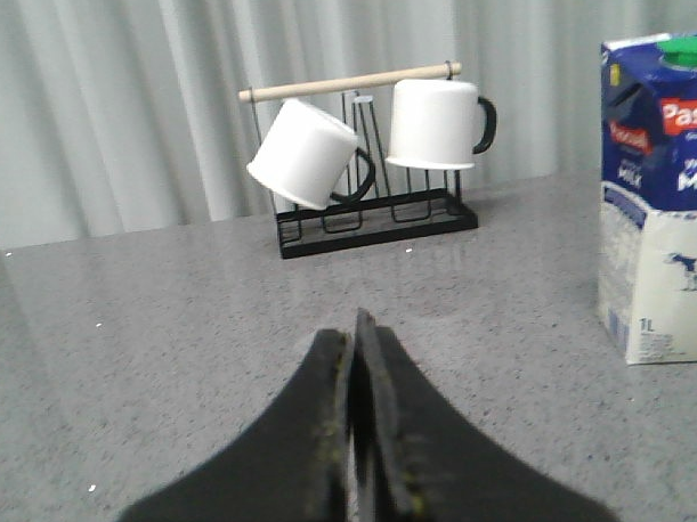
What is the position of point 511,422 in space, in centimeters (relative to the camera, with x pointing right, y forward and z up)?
(9.7, 34.0, -9.6)

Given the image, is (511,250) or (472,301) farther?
(511,250)

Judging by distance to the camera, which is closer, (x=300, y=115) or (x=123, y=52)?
(x=300, y=115)

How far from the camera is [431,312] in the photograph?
0.47 m

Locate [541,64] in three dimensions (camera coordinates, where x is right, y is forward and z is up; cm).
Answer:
(25.9, 74.3, 26.4)

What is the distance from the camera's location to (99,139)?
730 mm

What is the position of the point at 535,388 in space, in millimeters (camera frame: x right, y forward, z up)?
(121, 366, -82)

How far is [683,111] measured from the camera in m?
0.30

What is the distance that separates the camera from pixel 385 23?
2.325 feet

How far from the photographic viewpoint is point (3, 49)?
68.1 cm

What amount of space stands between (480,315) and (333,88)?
0.31 m

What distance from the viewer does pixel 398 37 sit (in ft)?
2.35

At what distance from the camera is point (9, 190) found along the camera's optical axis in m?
0.74

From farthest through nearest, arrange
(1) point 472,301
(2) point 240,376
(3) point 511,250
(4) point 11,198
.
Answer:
(4) point 11,198 → (3) point 511,250 → (1) point 472,301 → (2) point 240,376

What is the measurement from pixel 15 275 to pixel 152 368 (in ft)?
1.12

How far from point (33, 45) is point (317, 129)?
1.338 ft

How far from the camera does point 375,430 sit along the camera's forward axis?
0.257 feet

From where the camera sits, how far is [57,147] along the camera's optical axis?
2.427ft

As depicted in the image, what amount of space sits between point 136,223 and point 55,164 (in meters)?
0.13

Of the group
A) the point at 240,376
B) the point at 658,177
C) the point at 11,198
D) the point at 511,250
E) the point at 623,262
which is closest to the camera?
the point at 658,177

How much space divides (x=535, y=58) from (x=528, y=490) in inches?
30.48

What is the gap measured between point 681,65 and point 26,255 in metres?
0.75

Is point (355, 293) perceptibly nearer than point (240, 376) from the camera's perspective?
No
